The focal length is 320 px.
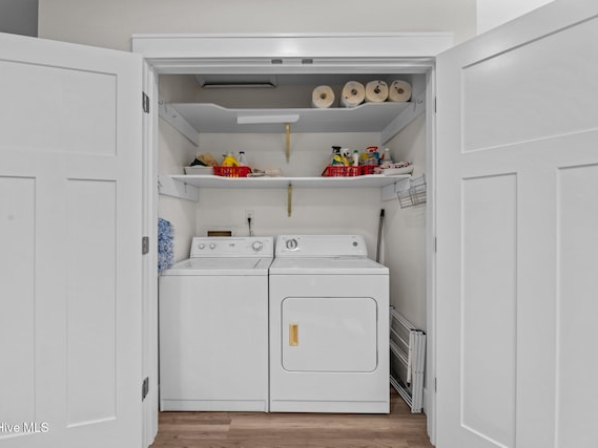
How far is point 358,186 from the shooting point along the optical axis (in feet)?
8.50

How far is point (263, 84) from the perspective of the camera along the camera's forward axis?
2644mm

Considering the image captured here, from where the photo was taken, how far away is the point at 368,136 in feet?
8.83

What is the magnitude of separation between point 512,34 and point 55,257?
2.06 m

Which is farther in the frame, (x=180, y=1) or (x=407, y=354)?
(x=407, y=354)

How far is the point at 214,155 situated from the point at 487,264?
6.99 feet

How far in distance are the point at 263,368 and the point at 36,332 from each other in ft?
3.64

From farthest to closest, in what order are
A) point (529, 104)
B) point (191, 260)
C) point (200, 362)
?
point (191, 260), point (200, 362), point (529, 104)

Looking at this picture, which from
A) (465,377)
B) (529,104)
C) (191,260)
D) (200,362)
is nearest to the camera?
(529,104)

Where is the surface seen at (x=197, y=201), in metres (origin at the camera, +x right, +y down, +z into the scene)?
(-0.84, -0.18, 2.61)

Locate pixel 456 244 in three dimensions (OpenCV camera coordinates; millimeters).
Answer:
(712, 96, 1478)

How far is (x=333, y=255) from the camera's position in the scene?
245 cm

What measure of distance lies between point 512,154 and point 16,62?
6.64 feet

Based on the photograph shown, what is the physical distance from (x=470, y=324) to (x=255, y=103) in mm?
2223

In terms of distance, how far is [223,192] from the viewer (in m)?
2.65

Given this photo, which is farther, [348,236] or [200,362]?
[348,236]

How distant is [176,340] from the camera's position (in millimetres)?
1835

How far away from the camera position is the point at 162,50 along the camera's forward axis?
60.8 inches

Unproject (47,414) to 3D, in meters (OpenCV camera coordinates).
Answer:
(-1.07, 0.82, 1.33)

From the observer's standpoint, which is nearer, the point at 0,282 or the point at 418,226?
the point at 0,282

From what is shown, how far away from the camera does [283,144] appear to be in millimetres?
2685

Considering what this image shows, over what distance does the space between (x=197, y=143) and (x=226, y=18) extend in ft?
4.04

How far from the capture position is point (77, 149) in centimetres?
135
